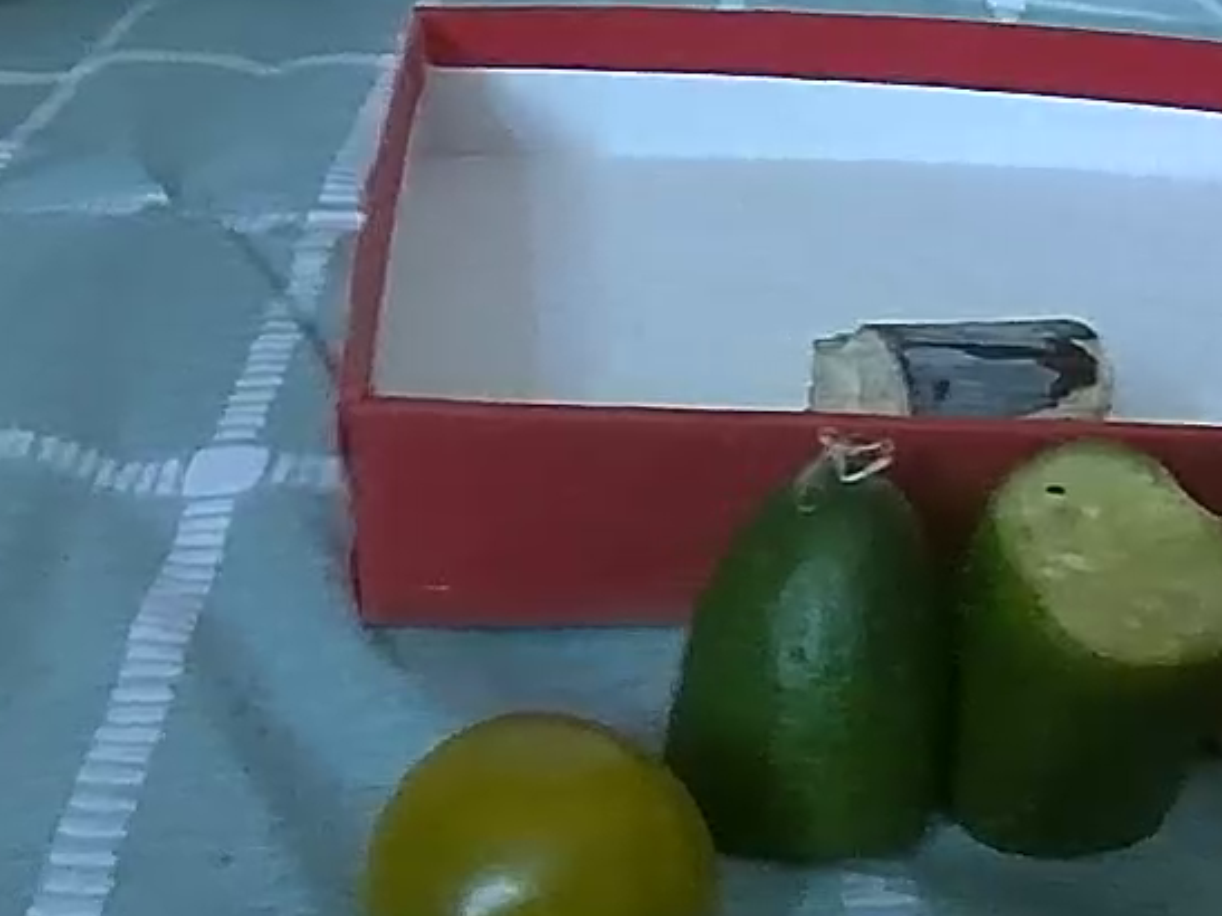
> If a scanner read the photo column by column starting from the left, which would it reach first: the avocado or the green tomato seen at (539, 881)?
the green tomato
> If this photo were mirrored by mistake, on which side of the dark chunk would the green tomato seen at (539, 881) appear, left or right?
right
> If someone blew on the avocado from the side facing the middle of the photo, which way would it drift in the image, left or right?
right
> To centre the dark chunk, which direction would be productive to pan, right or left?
right
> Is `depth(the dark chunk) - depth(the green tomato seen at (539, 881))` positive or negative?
positive
